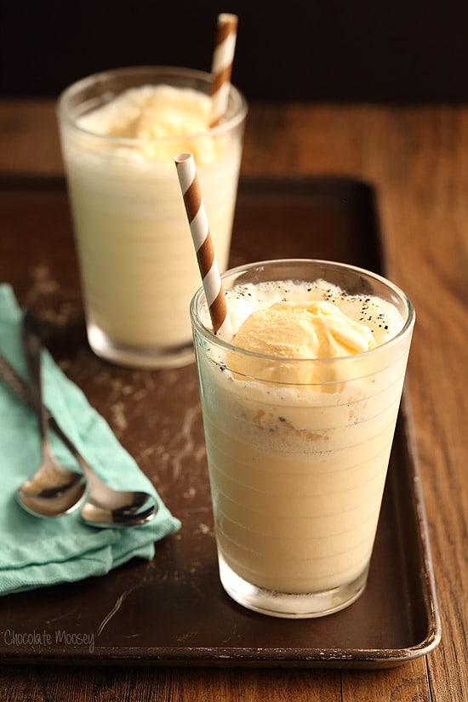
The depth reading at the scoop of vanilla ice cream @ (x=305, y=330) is 56 centimeters.
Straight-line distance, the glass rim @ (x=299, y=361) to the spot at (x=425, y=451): 21 centimeters.
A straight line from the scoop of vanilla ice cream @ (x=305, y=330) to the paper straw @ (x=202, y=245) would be 5 centimeters long.
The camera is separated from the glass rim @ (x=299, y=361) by 54 centimeters.
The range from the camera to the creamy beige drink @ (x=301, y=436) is 55 centimeters.
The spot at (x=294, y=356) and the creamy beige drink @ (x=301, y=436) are 3 centimeters apart.
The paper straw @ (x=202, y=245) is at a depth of 57 centimeters.
